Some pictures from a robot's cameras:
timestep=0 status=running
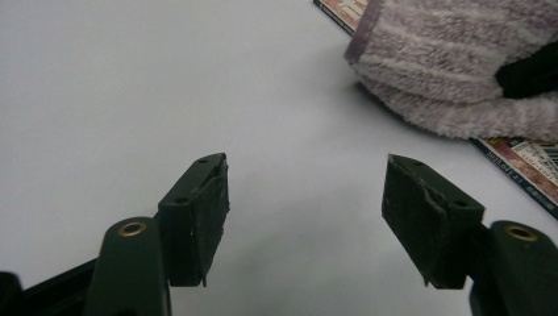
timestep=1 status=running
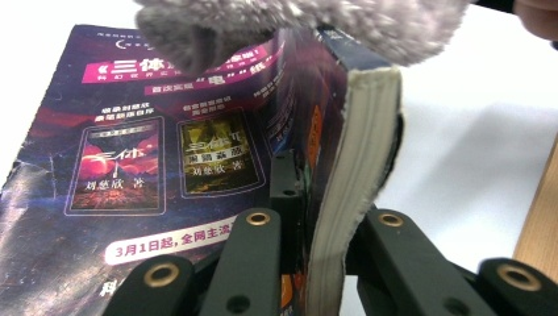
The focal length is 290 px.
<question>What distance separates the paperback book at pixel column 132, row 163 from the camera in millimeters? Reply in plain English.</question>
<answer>Roughly 146 millimetres.</answer>
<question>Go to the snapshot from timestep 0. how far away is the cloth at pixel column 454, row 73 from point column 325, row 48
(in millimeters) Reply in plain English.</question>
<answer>101 millimetres or so.</answer>
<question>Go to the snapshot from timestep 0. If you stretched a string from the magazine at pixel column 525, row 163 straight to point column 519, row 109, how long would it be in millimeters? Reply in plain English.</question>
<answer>29 millimetres or so.</answer>
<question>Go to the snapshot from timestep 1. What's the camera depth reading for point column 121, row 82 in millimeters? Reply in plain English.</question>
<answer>Roughly 191 millimetres from the viewpoint.</answer>
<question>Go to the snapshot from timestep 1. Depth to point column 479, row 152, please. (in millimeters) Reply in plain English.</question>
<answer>Depth: 187 millimetres.</answer>
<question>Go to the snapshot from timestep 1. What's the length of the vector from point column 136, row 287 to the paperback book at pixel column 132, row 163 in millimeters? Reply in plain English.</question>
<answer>Roughly 105 millimetres in a straight line.</answer>
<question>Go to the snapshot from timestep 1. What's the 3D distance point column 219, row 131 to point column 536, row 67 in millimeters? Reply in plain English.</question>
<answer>About 324 millimetres, straight-line.</answer>
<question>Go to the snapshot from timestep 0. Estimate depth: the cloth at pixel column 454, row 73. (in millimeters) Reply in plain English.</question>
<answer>Maybe 141 millimetres.</answer>
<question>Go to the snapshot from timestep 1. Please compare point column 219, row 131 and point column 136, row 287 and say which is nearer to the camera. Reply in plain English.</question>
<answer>Point column 136, row 287 is closer.</answer>
